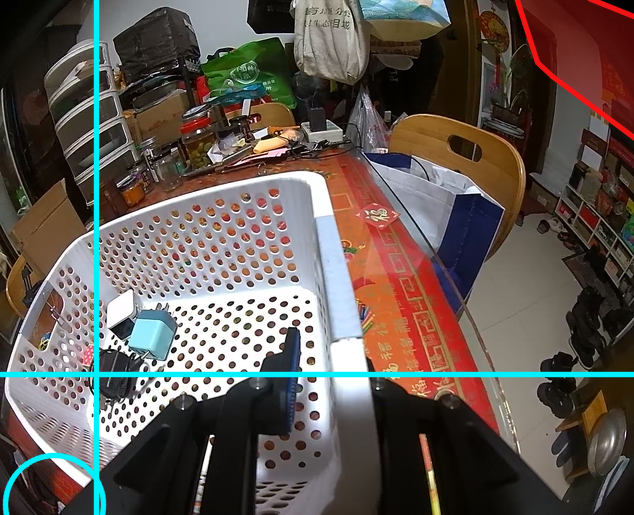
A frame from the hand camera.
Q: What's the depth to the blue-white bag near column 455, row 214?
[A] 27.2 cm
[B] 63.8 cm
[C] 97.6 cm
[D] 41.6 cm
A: [D] 41.6 cm
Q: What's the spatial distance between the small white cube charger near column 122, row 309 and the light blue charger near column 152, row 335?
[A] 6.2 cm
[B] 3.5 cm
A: [A] 6.2 cm
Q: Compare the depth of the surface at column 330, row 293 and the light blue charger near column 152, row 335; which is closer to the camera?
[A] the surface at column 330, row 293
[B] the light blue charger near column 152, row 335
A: [A] the surface at column 330, row 293
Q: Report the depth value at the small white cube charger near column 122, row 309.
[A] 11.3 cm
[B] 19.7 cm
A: [B] 19.7 cm
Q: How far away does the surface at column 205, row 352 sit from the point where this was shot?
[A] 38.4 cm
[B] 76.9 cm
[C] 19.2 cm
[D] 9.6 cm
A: [C] 19.2 cm
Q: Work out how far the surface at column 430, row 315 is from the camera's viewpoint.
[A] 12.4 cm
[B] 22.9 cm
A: [B] 22.9 cm
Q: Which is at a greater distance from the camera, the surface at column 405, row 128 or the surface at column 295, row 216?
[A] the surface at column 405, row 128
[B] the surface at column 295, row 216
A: [A] the surface at column 405, row 128
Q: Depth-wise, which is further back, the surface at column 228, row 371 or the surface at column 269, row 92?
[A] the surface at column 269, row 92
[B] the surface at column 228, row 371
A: [A] the surface at column 269, row 92
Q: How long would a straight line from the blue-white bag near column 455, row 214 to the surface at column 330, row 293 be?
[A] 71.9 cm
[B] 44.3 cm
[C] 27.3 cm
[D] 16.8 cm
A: [B] 44.3 cm
